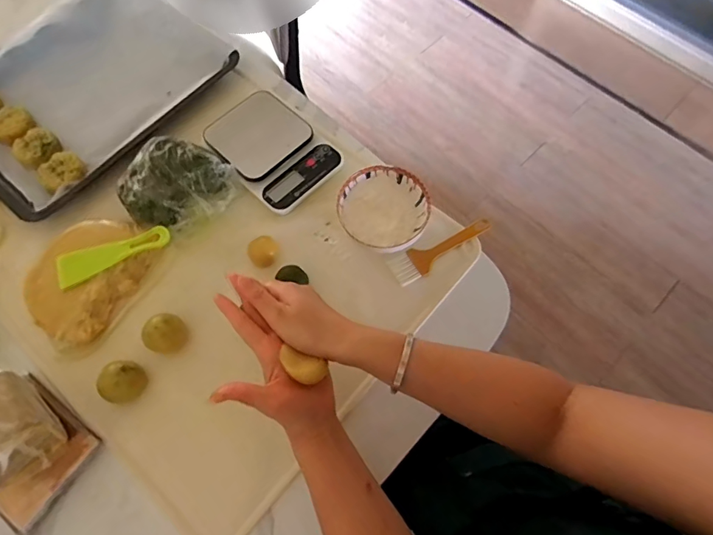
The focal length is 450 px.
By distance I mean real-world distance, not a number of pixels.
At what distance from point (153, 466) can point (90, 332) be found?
0.175 metres

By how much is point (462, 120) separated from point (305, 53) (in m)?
0.650

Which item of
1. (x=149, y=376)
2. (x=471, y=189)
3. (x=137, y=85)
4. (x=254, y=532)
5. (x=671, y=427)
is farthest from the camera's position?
(x=471, y=189)

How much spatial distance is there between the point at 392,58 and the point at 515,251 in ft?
2.900

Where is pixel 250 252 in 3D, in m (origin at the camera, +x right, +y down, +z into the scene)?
(-0.136, -0.019, 0.577)

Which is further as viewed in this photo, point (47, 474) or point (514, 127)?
point (514, 127)

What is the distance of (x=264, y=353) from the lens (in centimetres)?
43.5

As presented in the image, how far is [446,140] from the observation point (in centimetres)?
156.0

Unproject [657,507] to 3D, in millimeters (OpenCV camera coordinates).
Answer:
(219, 174, 325)

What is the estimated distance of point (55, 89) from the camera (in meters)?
0.671

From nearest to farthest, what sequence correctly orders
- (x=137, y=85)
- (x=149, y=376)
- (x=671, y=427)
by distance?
1. (x=671, y=427)
2. (x=149, y=376)
3. (x=137, y=85)

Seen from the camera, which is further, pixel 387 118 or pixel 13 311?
pixel 387 118

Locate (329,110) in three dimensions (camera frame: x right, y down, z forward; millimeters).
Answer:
(-98, -567, 1610)

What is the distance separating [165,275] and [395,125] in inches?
46.80

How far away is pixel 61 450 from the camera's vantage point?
1.589ft

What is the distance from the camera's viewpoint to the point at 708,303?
4.573 feet

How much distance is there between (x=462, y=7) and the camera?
1.813 m

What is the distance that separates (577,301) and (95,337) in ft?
4.211

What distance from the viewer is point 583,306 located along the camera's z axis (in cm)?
135.7

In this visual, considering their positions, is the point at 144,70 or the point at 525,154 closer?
the point at 144,70

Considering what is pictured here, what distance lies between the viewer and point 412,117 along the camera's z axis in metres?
1.595

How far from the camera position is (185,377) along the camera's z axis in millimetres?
545

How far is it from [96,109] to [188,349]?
1.326 feet
